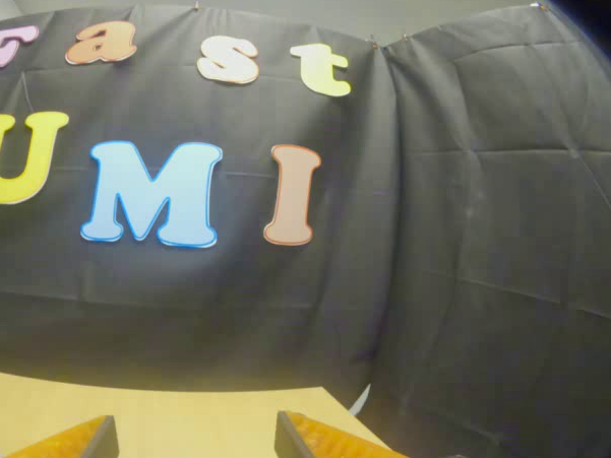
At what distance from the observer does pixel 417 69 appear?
93.9 cm

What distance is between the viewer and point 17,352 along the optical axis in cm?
51.8

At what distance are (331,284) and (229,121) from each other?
0.566 meters

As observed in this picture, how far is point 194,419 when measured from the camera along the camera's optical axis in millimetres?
498

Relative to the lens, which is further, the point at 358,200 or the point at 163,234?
the point at 358,200

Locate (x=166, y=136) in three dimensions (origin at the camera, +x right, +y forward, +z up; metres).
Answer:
(-0.332, 0.740, 0.277)

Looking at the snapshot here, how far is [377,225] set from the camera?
940 mm

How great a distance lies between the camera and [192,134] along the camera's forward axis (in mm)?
768

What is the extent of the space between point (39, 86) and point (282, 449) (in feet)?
3.439

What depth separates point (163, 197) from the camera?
718mm

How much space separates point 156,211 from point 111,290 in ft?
0.805

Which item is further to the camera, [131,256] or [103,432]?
[131,256]

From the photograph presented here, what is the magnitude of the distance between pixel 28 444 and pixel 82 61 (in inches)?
42.49

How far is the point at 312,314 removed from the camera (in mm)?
859

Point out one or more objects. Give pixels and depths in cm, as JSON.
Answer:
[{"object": "table", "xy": [175, 423], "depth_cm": 46.6}]

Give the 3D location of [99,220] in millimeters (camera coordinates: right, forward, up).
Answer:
(-479, 654, 34)

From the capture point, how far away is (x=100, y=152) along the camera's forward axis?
26.31 inches

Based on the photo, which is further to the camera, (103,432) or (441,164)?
(441,164)
